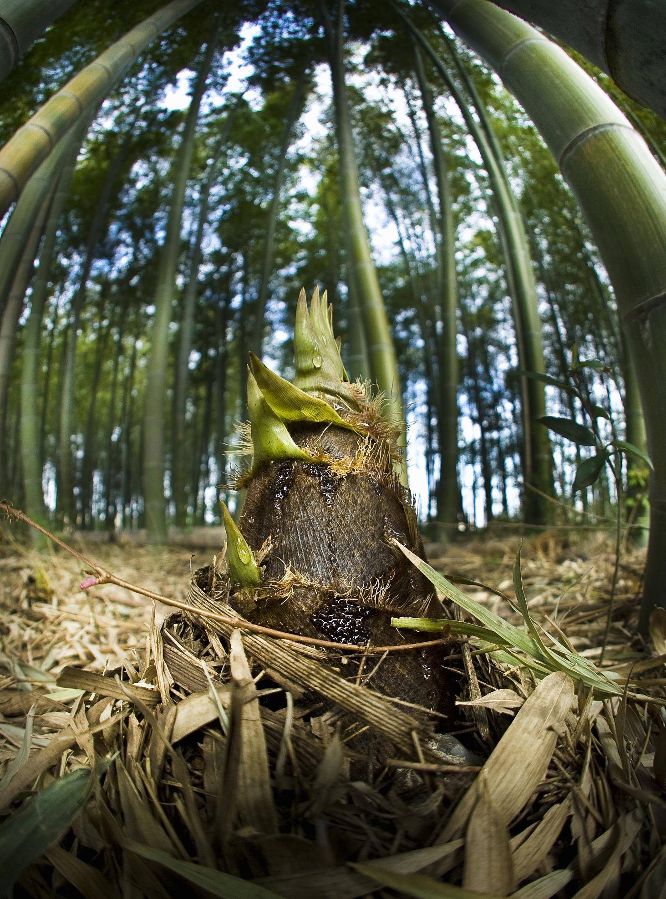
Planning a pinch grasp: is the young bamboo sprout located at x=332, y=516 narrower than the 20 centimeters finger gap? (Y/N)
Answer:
Y
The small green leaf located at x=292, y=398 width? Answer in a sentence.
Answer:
A gripper closing on the small green leaf located at x=292, y=398 needs an opening of about 1.9 centimeters.
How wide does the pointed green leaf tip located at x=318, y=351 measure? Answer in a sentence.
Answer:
The pointed green leaf tip located at x=318, y=351 is roughly 2.7 centimeters across.
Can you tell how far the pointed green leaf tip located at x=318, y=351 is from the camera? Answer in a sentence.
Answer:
The distance from the camera to the pointed green leaf tip located at x=318, y=351 is 33.9 centimeters.
